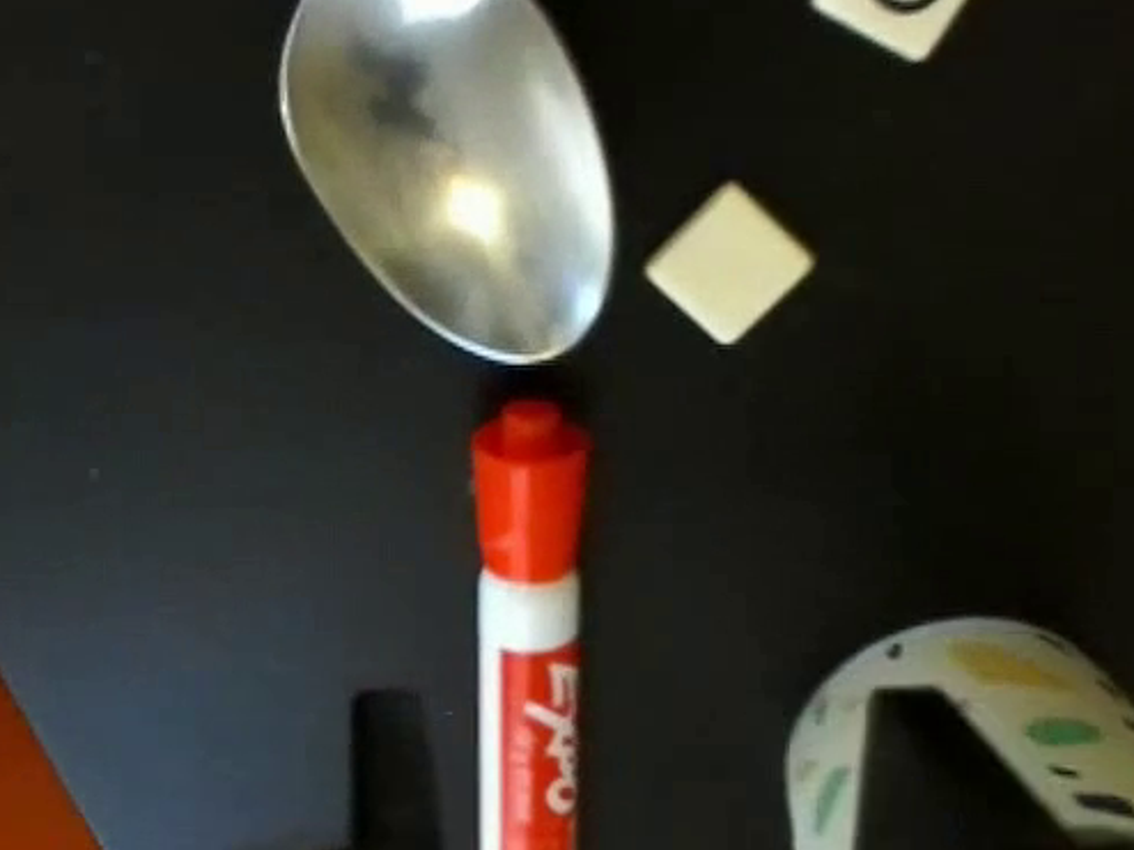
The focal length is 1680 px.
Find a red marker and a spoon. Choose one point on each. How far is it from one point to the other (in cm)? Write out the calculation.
Red marker: at (531, 449), depth: about 26.8 cm
Spoon: at (439, 122), depth: about 24.0 cm
Offset across the image: about 4.7 cm
Depth offset = 26.8 - 24.0 = 2.8 cm
Total distance = sqrt(offset across the image^2 + depth offset^2) = sqrt(4.7^2 + 2.8^2) = 5.5 cm
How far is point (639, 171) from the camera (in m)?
0.253
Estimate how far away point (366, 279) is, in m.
0.264
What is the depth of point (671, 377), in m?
0.271
